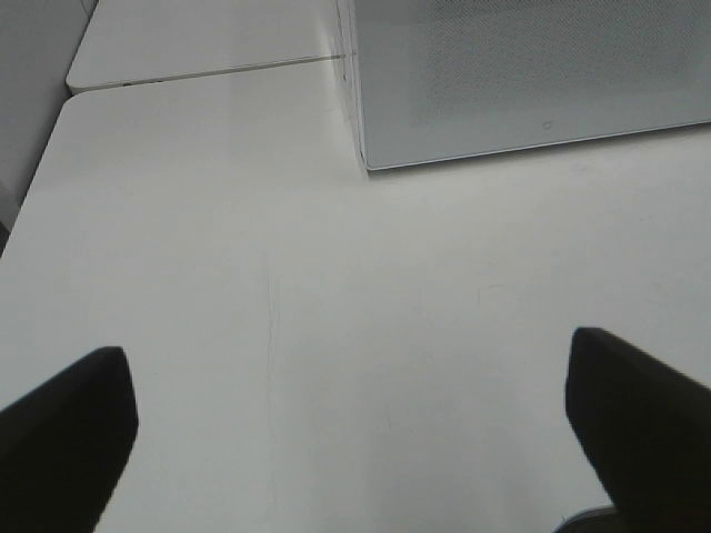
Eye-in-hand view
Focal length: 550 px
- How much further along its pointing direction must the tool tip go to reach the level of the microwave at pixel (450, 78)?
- roughly 37.5 cm
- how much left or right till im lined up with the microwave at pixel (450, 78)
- 8.6 cm to the right
